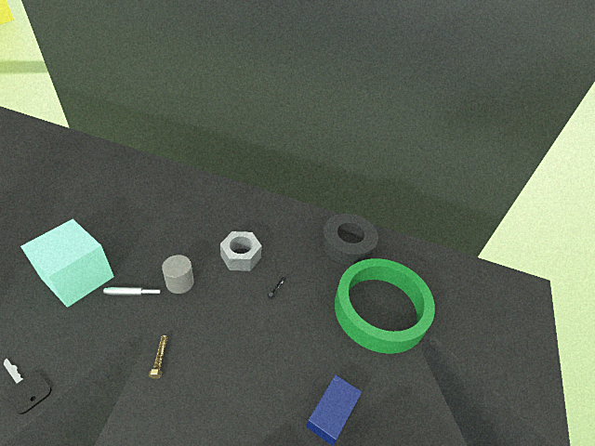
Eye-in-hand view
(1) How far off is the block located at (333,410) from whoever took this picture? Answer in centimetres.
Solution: ~31.6 centimetres
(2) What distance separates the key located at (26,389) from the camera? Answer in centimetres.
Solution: ~31.9 centimetres
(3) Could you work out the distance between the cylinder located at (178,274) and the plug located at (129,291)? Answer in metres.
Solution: ~0.053 metres
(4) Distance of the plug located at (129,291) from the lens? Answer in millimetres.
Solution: ~387 millimetres
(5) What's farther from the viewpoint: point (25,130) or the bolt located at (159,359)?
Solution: point (25,130)
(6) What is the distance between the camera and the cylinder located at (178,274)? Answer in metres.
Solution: ~0.380 metres
